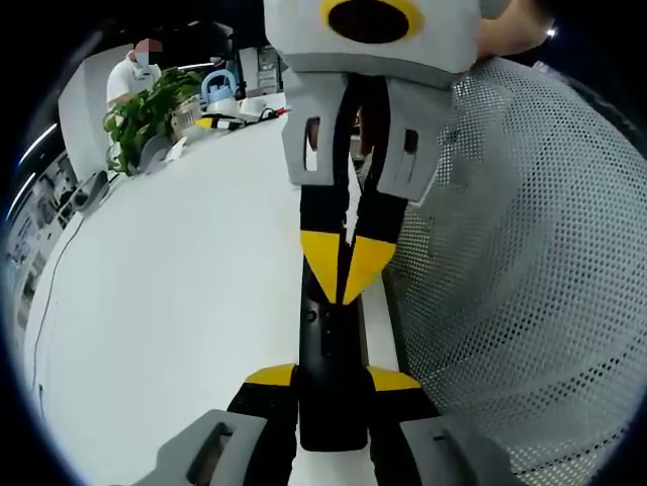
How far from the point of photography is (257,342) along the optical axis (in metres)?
0.134

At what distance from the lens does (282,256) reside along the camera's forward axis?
0.596 ft

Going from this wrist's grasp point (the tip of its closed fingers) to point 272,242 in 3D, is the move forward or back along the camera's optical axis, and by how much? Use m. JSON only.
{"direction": "forward", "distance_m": 0.068}

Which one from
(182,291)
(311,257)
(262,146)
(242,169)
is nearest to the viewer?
(311,257)

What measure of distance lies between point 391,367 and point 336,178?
0.382 feet

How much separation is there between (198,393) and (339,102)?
192 mm

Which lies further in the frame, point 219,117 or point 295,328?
point 219,117

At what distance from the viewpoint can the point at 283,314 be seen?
14.8cm

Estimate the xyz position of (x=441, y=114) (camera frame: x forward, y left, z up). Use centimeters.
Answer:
(7.2, -4.8, 6.7)

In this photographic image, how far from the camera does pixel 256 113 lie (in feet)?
1.524

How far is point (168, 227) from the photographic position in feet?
0.698

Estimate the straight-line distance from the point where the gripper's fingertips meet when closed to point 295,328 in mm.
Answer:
31

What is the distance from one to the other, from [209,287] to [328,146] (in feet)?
0.487

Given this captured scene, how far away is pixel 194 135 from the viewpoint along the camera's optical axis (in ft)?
1.485

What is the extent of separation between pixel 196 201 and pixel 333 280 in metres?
0.250

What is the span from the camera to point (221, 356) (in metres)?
0.125

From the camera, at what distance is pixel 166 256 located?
182mm

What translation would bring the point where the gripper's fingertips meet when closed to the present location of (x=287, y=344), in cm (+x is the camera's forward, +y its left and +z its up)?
(1.0, 3.0, -0.5)

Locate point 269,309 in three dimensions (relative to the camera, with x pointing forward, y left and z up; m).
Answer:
(0.150, 0.049, -0.035)

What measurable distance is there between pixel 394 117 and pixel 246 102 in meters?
0.576

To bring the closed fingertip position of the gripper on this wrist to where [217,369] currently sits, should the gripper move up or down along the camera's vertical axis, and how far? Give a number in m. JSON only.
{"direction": "down", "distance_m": 0.024}

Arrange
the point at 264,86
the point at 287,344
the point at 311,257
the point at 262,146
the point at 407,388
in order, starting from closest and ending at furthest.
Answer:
the point at 407,388, the point at 311,257, the point at 287,344, the point at 262,146, the point at 264,86

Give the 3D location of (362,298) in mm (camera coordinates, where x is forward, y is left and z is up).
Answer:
(157, -20, -27)

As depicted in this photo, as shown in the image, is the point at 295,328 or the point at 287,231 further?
the point at 287,231

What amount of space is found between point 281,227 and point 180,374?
0.533 ft

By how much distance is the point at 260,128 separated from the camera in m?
0.448

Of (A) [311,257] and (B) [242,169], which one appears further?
(B) [242,169]
